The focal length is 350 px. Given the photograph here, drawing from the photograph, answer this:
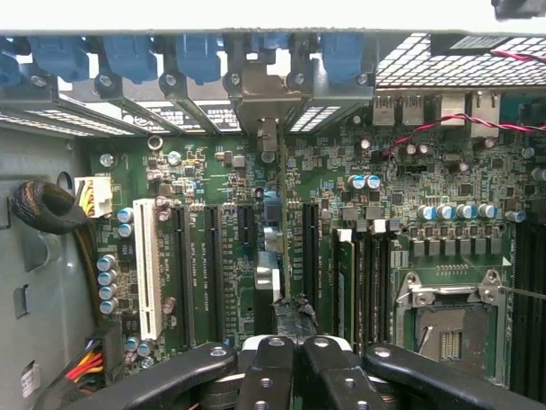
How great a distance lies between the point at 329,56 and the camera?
102 mm

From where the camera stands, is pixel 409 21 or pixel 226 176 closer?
pixel 409 21

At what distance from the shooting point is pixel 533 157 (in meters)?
0.230

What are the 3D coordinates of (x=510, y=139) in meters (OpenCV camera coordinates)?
(0.156, -0.043, 0.229)

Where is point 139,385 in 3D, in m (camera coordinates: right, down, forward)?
(-0.032, 0.043, 0.083)

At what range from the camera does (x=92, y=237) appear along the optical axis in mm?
219

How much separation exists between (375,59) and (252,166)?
4.79 inches

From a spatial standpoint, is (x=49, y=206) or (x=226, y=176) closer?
(x=49, y=206)

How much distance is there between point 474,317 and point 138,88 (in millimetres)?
245

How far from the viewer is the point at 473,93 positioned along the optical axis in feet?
0.639

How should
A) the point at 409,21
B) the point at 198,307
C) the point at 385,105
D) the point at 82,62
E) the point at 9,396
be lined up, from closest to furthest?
the point at 409,21 < the point at 82,62 < the point at 9,396 < the point at 385,105 < the point at 198,307

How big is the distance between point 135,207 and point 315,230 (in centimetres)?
11.0

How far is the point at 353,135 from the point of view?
22.3 centimetres

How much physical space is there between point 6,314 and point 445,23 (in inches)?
7.71

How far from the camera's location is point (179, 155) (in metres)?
0.220

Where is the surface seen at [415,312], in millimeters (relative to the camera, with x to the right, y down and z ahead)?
(95, 72, 235)

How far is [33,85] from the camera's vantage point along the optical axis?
0.110m

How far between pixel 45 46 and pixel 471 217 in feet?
0.793

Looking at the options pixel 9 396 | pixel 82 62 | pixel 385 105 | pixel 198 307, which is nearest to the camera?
pixel 82 62

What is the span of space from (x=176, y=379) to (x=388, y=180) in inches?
7.14

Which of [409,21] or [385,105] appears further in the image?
[385,105]

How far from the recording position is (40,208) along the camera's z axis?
0.522 ft

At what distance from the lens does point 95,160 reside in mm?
219
